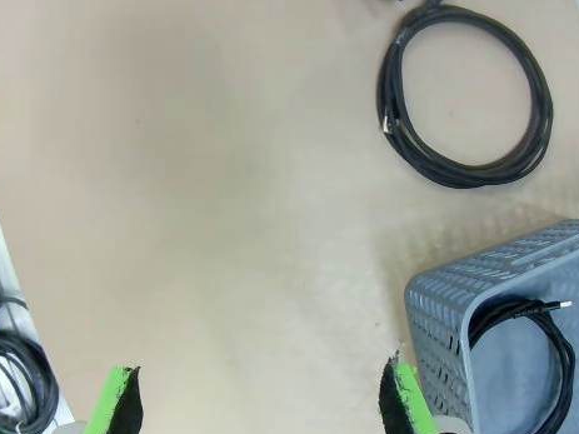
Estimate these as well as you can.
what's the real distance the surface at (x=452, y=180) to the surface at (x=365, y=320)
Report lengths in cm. roughly 13.6 cm
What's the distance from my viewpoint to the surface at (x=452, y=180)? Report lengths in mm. roughly 357 mm
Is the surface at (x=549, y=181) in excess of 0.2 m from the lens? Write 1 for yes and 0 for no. 1
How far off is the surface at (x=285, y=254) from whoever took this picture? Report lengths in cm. roughly 35.3 cm
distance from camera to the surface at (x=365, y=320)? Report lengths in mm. roughly 361 mm
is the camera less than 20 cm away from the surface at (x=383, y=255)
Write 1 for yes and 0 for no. 0
